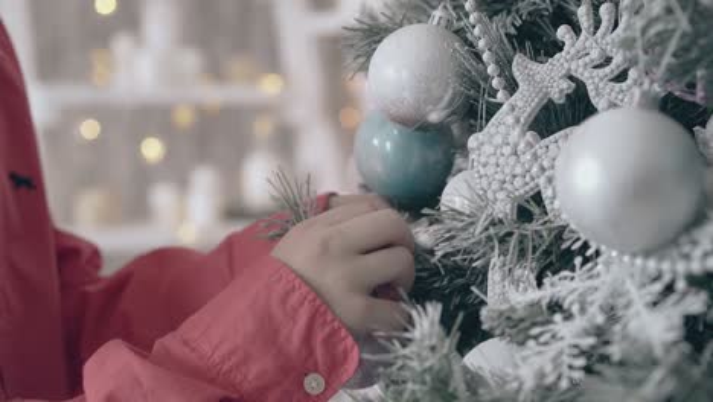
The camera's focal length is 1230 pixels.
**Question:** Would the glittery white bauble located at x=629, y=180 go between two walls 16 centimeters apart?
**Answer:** Yes.

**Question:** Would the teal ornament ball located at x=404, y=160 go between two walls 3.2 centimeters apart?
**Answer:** No.

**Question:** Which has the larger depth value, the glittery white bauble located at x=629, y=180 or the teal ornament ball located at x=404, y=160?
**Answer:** teal ornament ball

